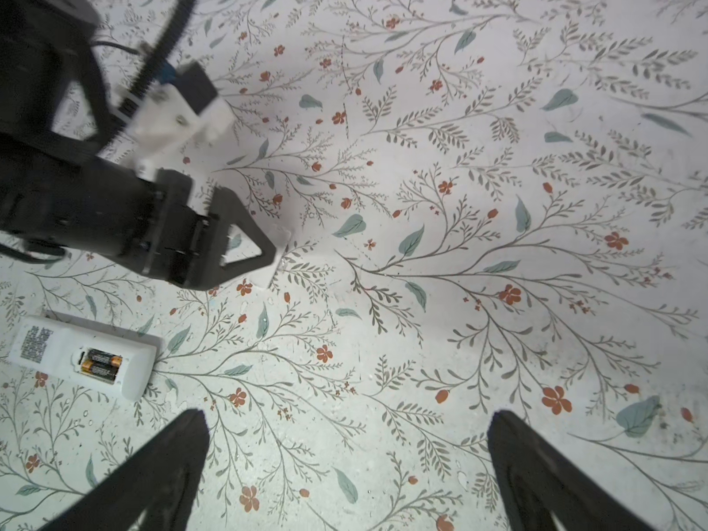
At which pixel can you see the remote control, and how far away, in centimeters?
(83, 356), 29.5 centimeters

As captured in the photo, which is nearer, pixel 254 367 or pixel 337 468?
pixel 337 468

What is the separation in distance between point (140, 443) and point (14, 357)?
182 millimetres

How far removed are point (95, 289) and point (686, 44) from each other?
63.9cm

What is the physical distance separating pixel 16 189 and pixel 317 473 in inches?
9.90

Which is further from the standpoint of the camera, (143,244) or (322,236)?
(322,236)

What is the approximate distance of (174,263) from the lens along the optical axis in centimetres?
19.0

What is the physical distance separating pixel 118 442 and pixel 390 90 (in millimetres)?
434

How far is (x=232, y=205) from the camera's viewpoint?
0.656ft

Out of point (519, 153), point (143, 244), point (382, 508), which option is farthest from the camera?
point (519, 153)

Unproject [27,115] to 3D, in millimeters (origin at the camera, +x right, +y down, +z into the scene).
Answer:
(-135, -58, 119)

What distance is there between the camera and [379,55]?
1.112 ft

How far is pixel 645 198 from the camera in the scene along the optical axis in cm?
24.1

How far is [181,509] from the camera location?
0.082m

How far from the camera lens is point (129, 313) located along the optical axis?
322mm

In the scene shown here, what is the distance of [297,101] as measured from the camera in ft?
1.139

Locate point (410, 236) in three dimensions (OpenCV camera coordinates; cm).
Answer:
(5.3, -2.6, 27.5)

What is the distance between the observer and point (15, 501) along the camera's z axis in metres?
0.292
